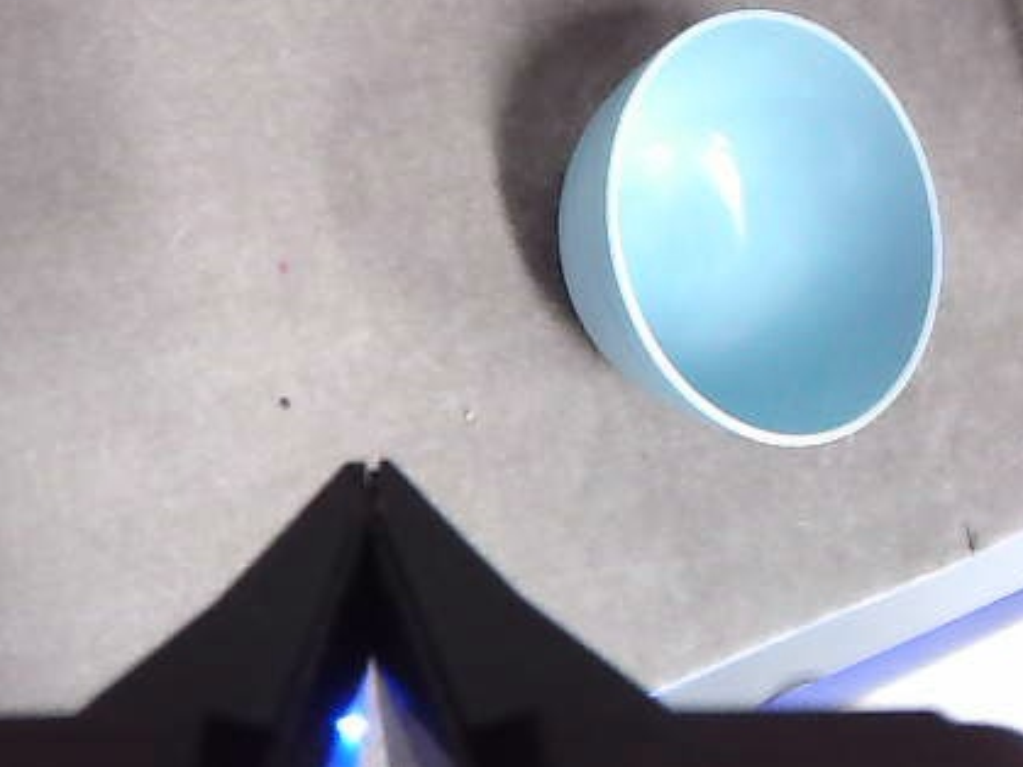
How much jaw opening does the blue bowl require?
About 11.8 cm
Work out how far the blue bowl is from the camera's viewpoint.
About 36.6 cm
